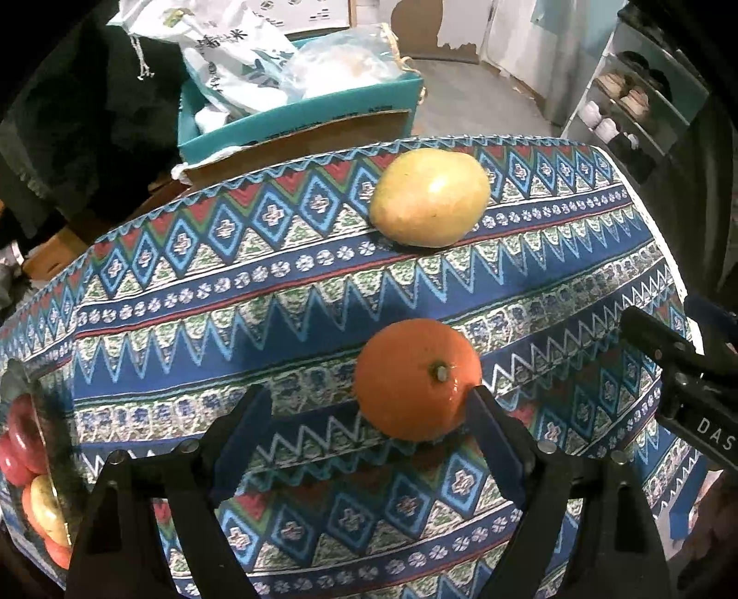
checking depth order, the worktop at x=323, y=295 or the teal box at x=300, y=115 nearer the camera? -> The worktop is nearer.
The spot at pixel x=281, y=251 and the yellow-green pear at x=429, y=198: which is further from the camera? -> The spot at pixel x=281, y=251, I'd say.
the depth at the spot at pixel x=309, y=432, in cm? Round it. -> About 15 cm.
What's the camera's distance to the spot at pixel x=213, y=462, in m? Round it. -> I'd say 0.06 m.
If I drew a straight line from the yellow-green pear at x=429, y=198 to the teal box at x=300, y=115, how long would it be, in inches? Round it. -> Just about 10 in.
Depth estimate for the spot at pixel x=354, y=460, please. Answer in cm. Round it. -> 15 cm.
